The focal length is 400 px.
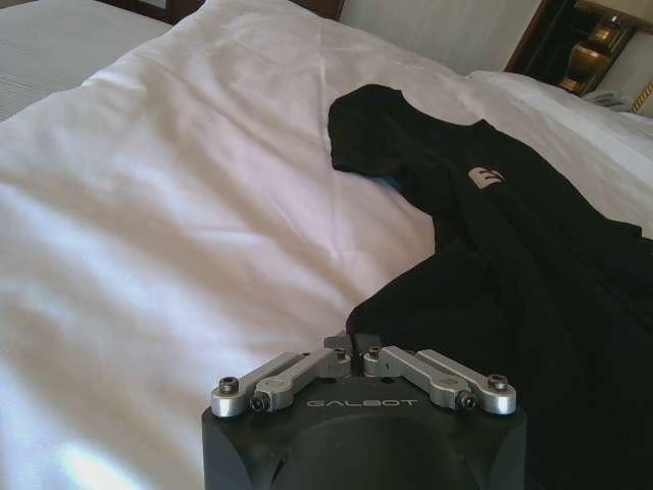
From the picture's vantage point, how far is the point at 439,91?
0.999m

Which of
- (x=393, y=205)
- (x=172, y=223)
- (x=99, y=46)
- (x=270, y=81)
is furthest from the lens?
(x=99, y=46)

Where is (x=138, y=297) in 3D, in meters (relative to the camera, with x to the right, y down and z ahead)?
(-0.111, 0.028, 0.236)

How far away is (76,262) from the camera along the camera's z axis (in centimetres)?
24.0

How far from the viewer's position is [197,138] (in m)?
0.400

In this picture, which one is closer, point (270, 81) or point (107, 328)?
point (107, 328)

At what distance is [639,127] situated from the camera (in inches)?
47.66

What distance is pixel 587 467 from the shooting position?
23.4 cm

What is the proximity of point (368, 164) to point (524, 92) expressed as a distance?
4.218 ft

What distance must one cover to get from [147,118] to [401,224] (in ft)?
0.893

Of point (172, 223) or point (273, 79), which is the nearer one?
point (172, 223)

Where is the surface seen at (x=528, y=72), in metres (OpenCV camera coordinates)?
(1.638, -1.441, 3.253)

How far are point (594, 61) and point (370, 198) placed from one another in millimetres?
2450

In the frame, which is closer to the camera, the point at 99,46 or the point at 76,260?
the point at 76,260

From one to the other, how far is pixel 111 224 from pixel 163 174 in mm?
79

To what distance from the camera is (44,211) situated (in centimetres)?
26.5

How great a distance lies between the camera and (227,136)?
0.420 meters

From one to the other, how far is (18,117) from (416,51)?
135.52 inches

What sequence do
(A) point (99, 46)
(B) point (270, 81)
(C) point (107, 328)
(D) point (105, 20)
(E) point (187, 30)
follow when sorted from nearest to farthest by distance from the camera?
(C) point (107, 328)
(B) point (270, 81)
(E) point (187, 30)
(A) point (99, 46)
(D) point (105, 20)

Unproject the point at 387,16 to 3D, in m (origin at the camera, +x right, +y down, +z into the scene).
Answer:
(0.472, -1.829, 3.139)

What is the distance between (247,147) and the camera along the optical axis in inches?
16.19

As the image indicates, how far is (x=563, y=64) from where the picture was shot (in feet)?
10.312

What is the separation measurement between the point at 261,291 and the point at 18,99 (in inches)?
28.46
